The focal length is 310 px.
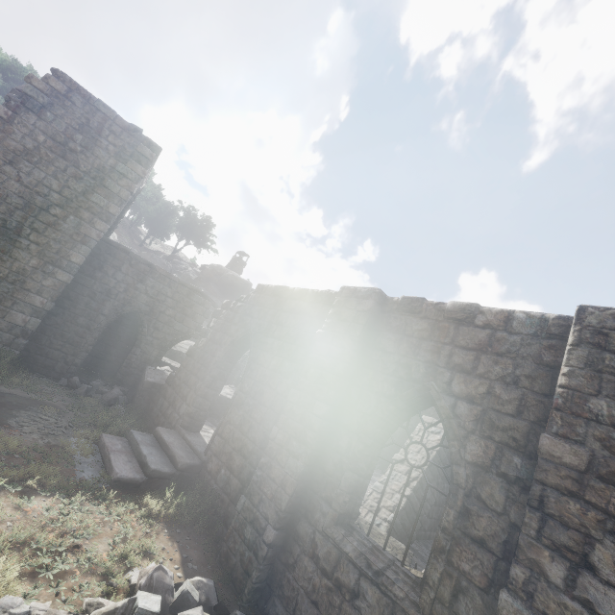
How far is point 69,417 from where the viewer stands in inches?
398

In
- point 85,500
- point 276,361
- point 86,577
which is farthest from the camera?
point 276,361

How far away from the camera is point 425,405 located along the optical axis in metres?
6.09

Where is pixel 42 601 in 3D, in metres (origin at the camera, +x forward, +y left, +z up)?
(4.31, 3.71, -4.11)

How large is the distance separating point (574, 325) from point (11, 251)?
16417 mm

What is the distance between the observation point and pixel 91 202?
41.0 ft

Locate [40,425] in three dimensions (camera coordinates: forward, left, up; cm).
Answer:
(880, 763, -337)

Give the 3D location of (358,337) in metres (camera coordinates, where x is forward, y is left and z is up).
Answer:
(7.21, -1.20, -0.71)

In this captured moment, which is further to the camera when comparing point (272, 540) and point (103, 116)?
point (103, 116)

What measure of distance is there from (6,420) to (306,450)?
26.8ft

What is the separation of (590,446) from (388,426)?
3.14 meters

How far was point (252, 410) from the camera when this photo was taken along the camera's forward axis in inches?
349

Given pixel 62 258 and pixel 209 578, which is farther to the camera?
pixel 62 258

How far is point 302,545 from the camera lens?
6066 mm

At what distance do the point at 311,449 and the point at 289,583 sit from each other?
239cm

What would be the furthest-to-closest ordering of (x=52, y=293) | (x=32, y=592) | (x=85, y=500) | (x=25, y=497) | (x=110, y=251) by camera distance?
(x=110, y=251) > (x=52, y=293) > (x=85, y=500) > (x=25, y=497) > (x=32, y=592)

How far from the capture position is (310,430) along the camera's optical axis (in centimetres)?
679

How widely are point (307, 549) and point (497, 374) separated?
15.9 feet

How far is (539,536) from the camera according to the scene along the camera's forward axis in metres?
3.81

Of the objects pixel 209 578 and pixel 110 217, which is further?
pixel 110 217

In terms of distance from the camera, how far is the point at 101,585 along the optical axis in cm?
490

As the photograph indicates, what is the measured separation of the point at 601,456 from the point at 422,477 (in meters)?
7.55

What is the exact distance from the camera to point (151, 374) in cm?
1354
